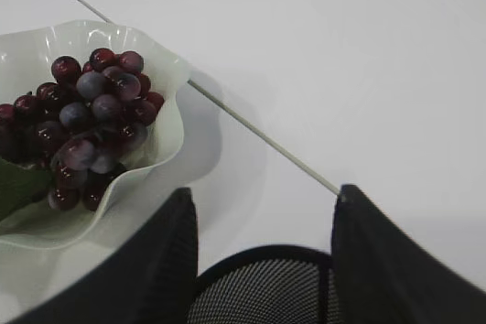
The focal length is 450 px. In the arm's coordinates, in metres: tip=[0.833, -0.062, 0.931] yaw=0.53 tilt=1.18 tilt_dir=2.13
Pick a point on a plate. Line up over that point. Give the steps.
Plate: at (167, 126)
Spot straight below the gripper: (272, 308)
Offset right in the image ≈ -0.069 m
Offset up in the image ≈ 0.134 m
Image right, in the arm's axes = (cos(yaw), sin(yaw)) = (cos(0.53), sin(0.53)) = (0.863, 0.506)
Image up, in the arm's axes = (-sin(yaw), cos(yaw)) = (-0.506, 0.863)
Move = offset right × image right + offset up × image up = -0.069 × (0.863, 0.506) + 0.134 × (-0.506, 0.863) = (-0.127, 0.081) m
Target = tip + move = (0.833, -0.062) + (-0.127, 0.081) = (0.706, 0.019) m
Length of the move = √((-0.127)² + 0.081²) = 0.151 m
Lined up before the move (within 0.02 m)? 0.151 ≥ 0.02, so no
